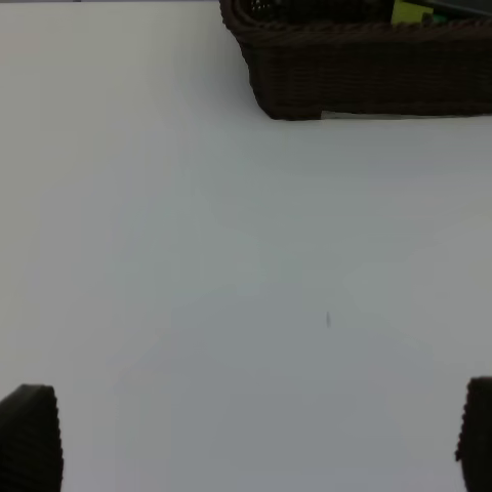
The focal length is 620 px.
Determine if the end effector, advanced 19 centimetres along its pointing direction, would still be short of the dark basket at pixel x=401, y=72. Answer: yep
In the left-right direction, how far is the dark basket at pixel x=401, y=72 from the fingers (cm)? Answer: right: 12.7 centimetres
